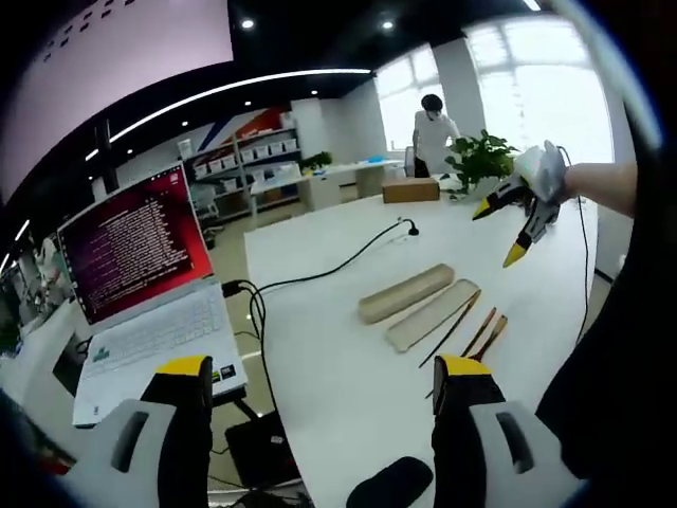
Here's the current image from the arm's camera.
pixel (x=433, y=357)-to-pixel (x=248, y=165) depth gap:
459.3 cm.
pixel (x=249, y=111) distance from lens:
461.6 cm.
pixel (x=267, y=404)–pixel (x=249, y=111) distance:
606.5 cm.
